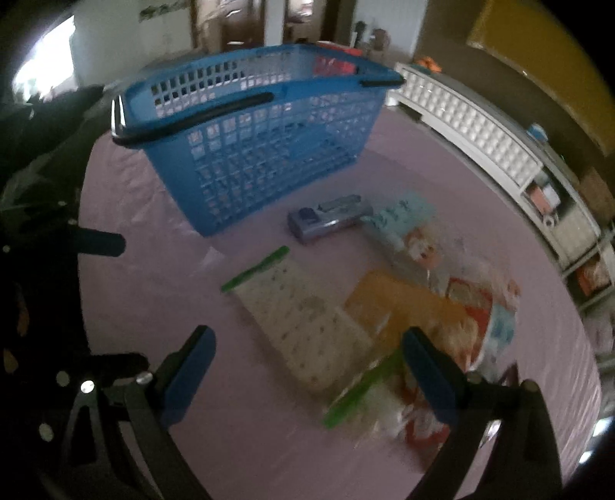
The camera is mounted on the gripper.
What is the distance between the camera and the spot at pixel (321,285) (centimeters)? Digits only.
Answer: 17.8
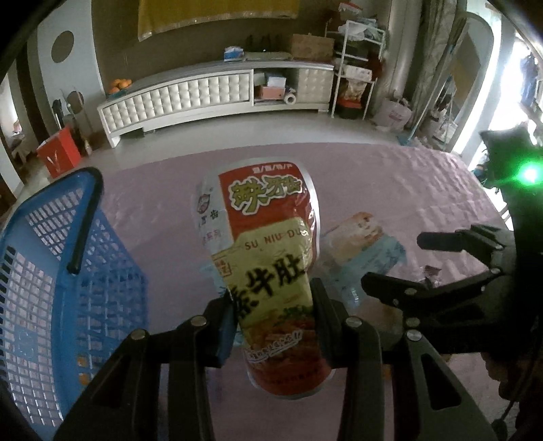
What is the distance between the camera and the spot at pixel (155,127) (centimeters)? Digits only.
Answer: 114.8
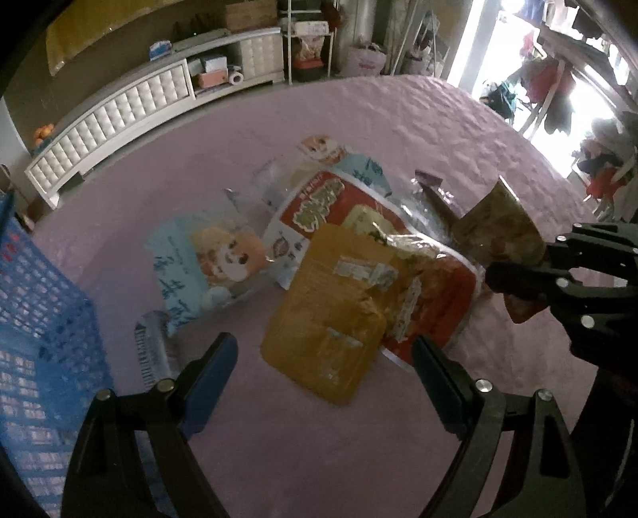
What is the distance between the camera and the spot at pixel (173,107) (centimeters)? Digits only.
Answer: 92.5
